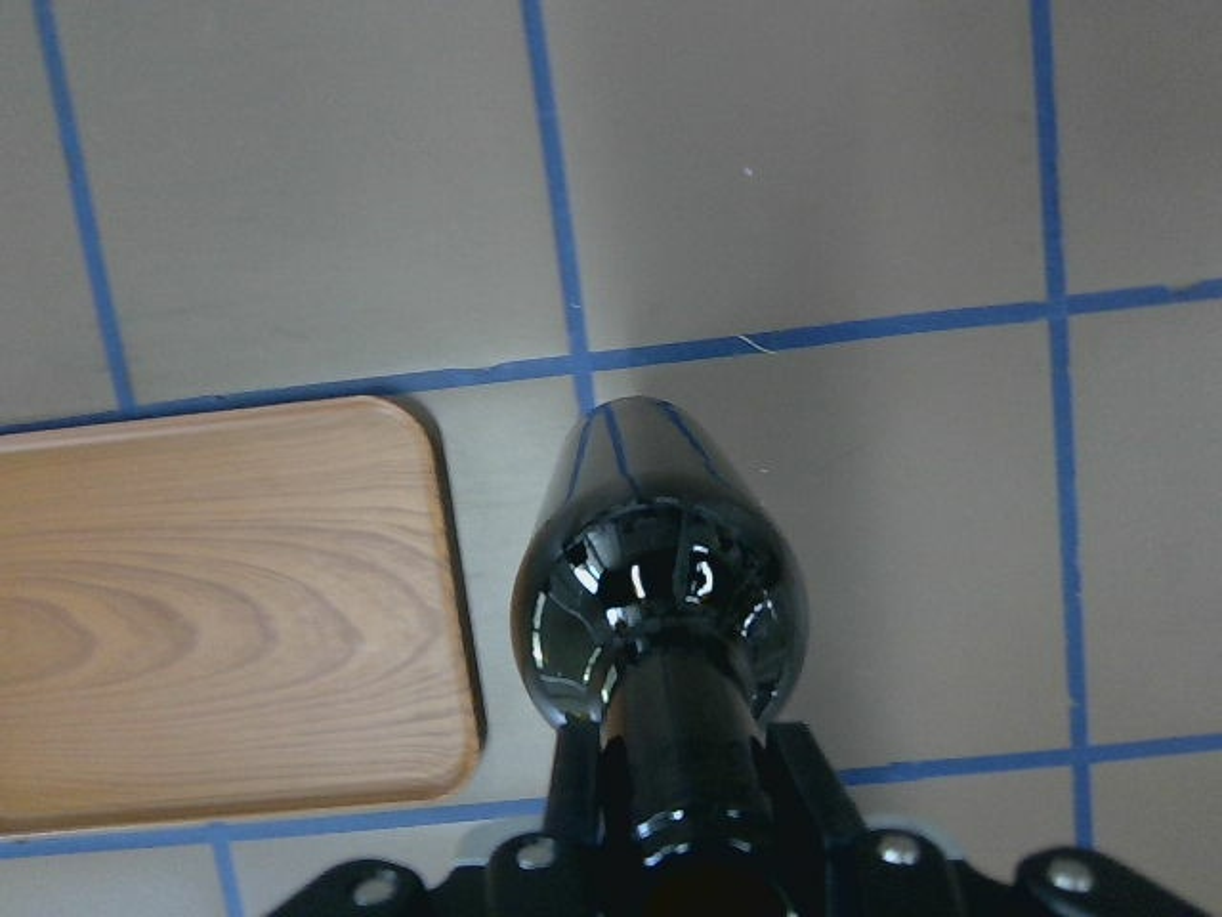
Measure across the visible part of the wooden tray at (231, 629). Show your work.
Physical span ~ 22.8 cm
Edge pixels: (211, 415), (242, 815)
Span in pixels = sqrt((242 - 211)**2 + (815 - 415)**2) = 401 px
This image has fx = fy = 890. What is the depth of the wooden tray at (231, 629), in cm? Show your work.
Distance from the camera = focal length * physical span / span in pixels = 890 * 22.8 / 401 = 50.6 cm
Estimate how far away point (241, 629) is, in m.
0.486
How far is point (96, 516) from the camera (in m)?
0.480
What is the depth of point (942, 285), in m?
0.447
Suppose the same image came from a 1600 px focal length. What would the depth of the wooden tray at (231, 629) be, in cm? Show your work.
Distance from the camera = focal length * physical span / span in pixels = 1600 * 22.8 / 401 = 91.0 cm
